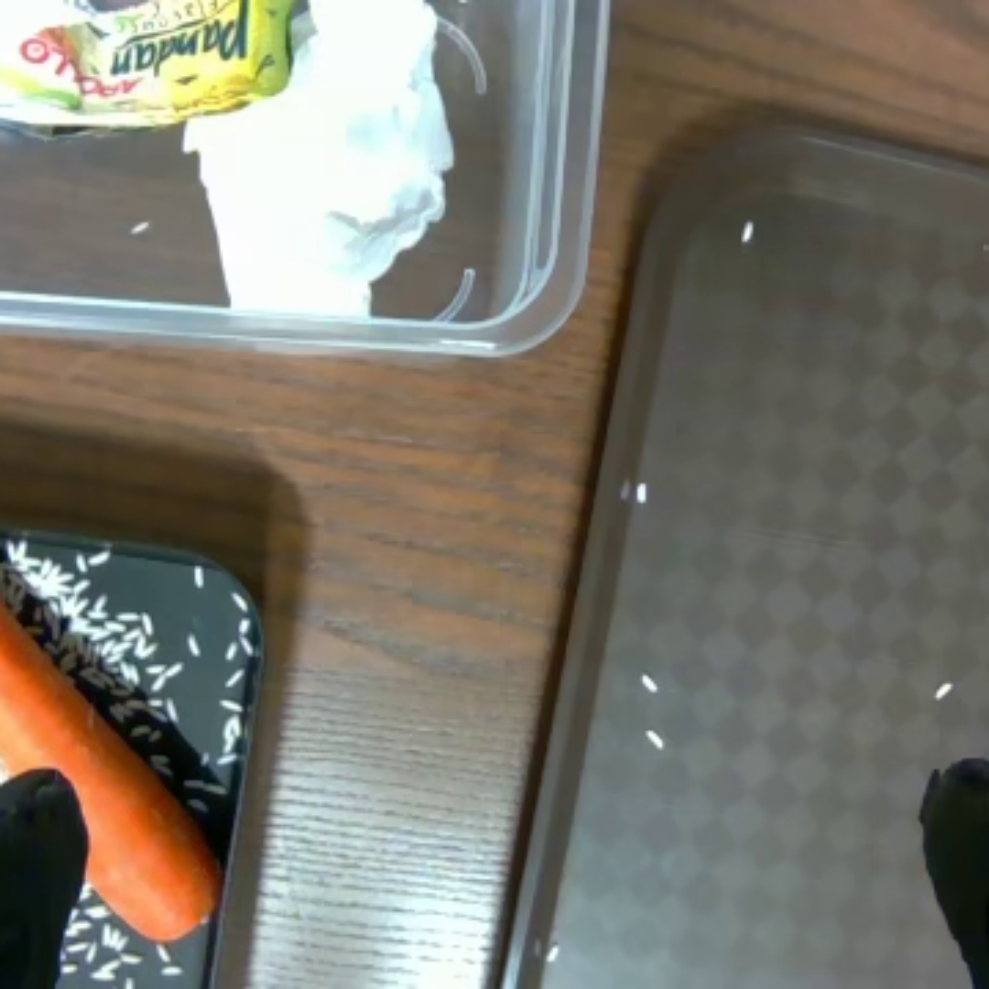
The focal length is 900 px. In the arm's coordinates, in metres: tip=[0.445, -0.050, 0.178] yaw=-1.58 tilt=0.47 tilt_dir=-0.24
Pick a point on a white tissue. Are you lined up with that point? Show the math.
White tissue: at (325, 160)
Going straight down, the gripper lands at: (433, 603)
Error right in the picture ≈ -0.032 m
Error up in the picture ≈ 0.126 m
Picture right, in the arm's axes = (cos(yaw), sin(yaw)) = (cos(-1.58), sin(-1.58)) = (-0.009, -1.000)
Picture up, in the arm's axes = (-sin(yaw), cos(yaw)) = (1.000, -0.009)
Move = error right × picture right + error up × picture up = -0.032 × (-0.009, -1.000) + 0.126 × (1.000, -0.009) = (0.126, 0.031) m
Target = tip + move = (0.445, -0.050) + (0.126, 0.031) = (0.571, -0.019) m
Distance to move = √(0.126² + 0.031²) = 0.130 m
Lined up (within 0.02 m)? 0.130 ≥ 0.02, so no
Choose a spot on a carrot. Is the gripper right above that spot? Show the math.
Carrot: at (149, 866)
Going straight down, the gripper lands at: (433, 603)
Error right in the picture ≈ -0.078 m
Error up in the picture ≈ -0.070 m
Picture right, in the arm's axes = (cos(yaw), sin(yaw)) = (cos(-1.58), sin(-1.58)) = (-0.009, -1.000)
Picture up, in the arm's axes = (-sin(yaw), cos(yaw)) = (1.000, -0.009)
Move = error right × picture right + error up × picture up = -0.078 × (-0.009, -1.000) + (-0.070) × (1.000, -0.009) = (-0.069, 0.079) m
Target = tip + move = (0.445, -0.050) + (-0.069, 0.079) = (0.376, 0.029) m
Distance to move = √((-0.069)² + 0.079²) = 0.105 m
Lined up (within 0.02 m)? 0.105 ≥ 0.02, so no
